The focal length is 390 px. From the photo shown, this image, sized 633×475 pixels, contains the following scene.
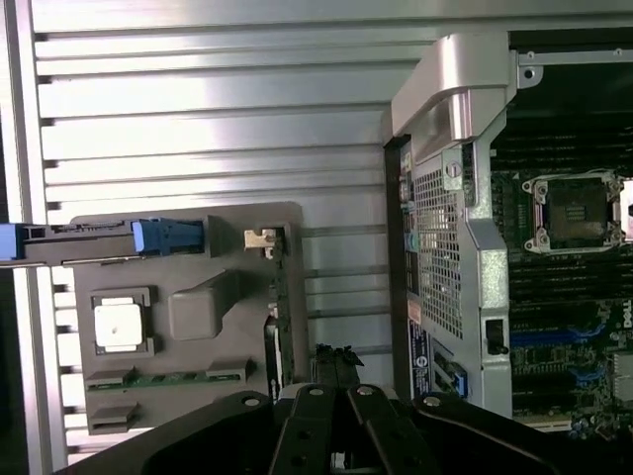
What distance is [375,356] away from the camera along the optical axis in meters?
0.38

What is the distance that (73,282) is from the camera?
1.222ft

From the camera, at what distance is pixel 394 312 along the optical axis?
0.37 m

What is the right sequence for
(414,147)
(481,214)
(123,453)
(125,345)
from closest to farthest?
(123,453) → (481,214) → (414,147) → (125,345)

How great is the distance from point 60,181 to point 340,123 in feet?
0.91

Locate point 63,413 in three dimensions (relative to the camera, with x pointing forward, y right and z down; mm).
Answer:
(377, -247, 168)

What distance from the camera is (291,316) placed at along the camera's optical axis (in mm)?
372

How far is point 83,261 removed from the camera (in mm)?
220

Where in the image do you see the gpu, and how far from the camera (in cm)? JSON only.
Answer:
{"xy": [274, 337], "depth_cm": 29.9}

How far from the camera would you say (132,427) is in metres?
0.37

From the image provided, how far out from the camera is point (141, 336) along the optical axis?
1.163 feet

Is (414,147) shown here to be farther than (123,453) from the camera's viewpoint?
Yes

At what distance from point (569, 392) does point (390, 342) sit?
178 mm

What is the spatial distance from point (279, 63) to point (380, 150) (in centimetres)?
12.8

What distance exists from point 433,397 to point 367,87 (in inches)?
13.04

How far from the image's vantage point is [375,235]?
0.38 meters

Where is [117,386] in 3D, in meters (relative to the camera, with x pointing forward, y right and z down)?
(0.345, -0.178, 0.129)

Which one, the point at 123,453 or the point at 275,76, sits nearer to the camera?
the point at 123,453
